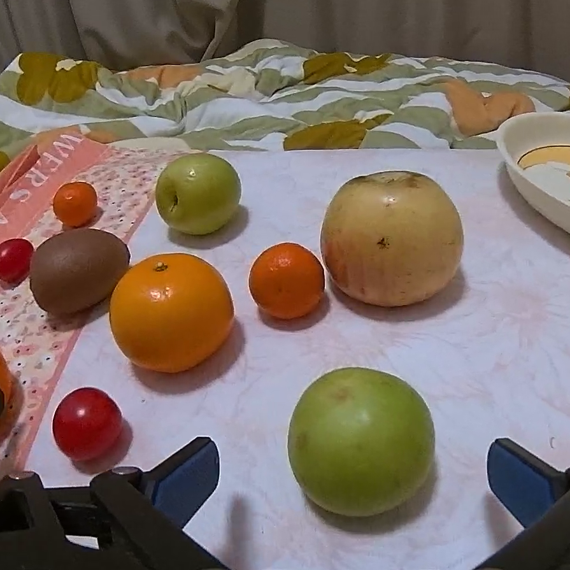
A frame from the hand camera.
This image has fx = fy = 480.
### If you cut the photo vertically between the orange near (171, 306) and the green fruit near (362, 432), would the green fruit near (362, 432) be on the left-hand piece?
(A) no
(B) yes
(A)

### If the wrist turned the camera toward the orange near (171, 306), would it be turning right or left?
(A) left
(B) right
(A)

